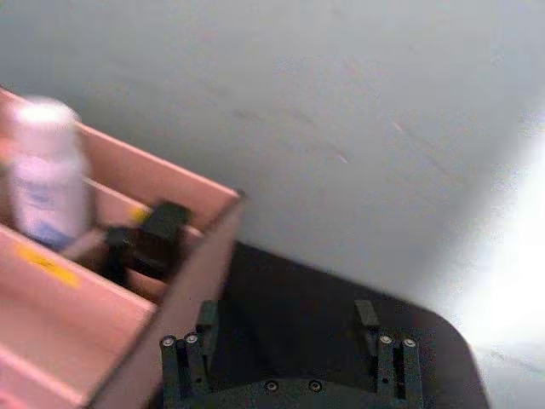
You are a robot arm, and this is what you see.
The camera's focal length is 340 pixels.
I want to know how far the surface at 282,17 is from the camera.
around 12 in
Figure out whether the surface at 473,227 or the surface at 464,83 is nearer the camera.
the surface at 464,83
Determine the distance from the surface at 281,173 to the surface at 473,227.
around 9 in
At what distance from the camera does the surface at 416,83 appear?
around 12 in
